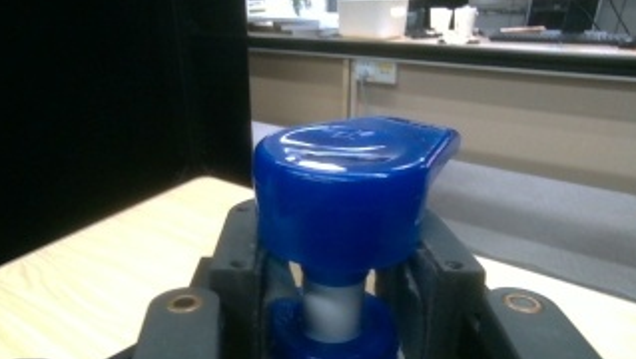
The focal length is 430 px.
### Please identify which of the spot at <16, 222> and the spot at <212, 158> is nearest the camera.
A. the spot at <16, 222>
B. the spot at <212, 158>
A

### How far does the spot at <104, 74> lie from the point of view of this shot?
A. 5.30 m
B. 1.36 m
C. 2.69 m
B

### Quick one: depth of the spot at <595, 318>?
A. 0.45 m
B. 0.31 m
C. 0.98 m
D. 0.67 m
A

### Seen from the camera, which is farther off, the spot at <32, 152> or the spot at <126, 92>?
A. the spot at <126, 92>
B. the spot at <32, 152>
A

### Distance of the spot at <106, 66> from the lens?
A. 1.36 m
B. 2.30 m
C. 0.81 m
A

